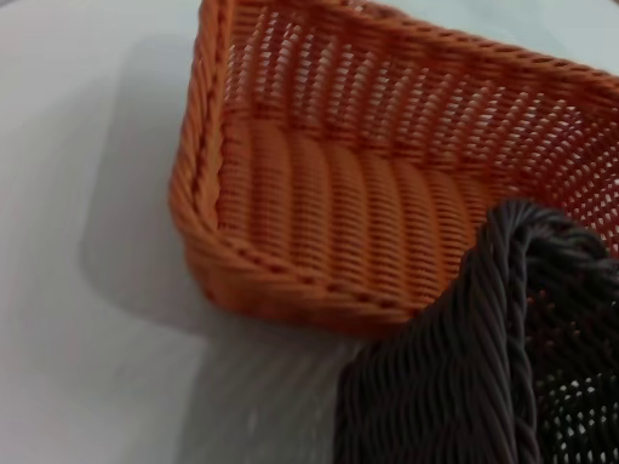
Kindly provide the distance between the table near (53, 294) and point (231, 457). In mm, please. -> 114
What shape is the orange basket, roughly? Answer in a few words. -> Rectangular with rounded corners
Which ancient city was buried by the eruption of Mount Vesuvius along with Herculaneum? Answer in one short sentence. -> Pompeii was buried by the eruption in 79 AD.
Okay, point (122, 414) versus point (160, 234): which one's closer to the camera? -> point (122, 414)
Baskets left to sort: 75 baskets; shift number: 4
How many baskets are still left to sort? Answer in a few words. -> 75 baskets
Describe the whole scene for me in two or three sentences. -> An orange woven basket sits on a pale, smooth surface, and nothing can be seen inside it. A dark woven basket is in front of it at the lower right, partly cut off by the edge of the photo. Soft shadows fall on the surface around them.
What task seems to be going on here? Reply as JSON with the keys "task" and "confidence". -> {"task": "handling or moving woven baskets on a pale surface", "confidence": "low"}
